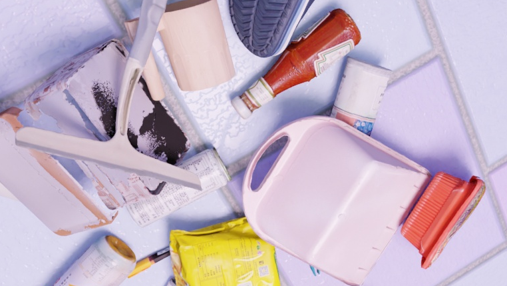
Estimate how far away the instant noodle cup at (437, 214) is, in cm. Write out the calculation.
Edges: (483, 181), (421, 267)
Real size: about 17.3 cm
Size in pixels = sqrt((483 - 421)^2 + (267 - 181)^2) = 106 px
Focal length: about 610 px
Distance = focal length * real size / size in pixels = 610 * 17.3 / 106 = 99.6 cm
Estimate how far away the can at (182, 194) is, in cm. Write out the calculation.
Edges: (129, 212), (223, 163)
Real size: about 15.2 cm
Size in pixels = sqrt((223 - 129)^2 + (212 - 163)^2) = 106 px
Distance = focal length * real size / size in pixels = 610 * 15.2 / 106 = 87.5 cm
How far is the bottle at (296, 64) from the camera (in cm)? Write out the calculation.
Edges: (236, 111), (353, 21)
Real size: about 20.8 cm
Size in pixels = sqrt((353 - 236)^2 + (111 - 21)^2) = 148 px
Distance = focal length * real size / size in pixels = 610 * 20.8 / 148 = 85.7 cm
